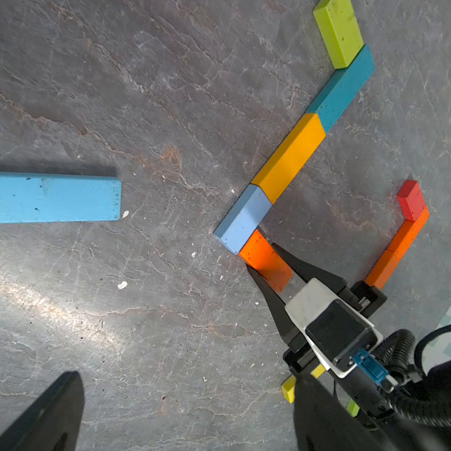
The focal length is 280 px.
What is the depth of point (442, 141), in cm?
44.5
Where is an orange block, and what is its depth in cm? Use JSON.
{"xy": [402, 242], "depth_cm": 44.4}
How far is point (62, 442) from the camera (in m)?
0.09
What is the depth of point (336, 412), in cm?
7.5
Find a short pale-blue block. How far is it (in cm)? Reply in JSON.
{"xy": [18, 198], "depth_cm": 17.8}
